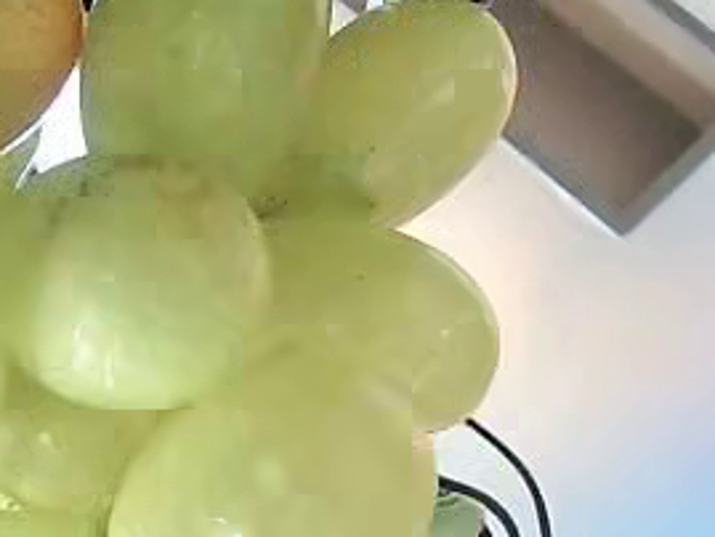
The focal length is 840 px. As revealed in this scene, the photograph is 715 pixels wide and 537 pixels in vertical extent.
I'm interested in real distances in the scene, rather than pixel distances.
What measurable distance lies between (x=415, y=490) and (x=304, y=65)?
0.045 m

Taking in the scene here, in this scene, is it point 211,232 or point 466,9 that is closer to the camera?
point 211,232

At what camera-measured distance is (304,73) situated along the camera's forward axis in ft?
0.306

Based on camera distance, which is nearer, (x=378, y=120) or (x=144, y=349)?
(x=144, y=349)

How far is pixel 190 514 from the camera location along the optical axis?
0.069 meters

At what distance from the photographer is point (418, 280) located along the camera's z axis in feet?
0.309

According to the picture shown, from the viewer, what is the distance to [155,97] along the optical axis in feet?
0.274

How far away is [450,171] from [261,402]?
46 millimetres

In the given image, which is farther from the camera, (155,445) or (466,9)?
(466,9)

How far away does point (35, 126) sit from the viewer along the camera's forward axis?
0.088 meters

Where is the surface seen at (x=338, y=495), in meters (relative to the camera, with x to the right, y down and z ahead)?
(-0.001, 0.020, 0.073)

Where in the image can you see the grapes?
(192,501)

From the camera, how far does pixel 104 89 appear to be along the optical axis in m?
0.084

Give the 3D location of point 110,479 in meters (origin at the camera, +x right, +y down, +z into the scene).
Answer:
(-0.024, 0.021, 0.080)

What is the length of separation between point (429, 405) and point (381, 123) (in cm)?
3.2

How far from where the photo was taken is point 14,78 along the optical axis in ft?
0.264

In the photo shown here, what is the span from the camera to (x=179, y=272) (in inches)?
2.87

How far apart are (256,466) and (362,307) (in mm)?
25
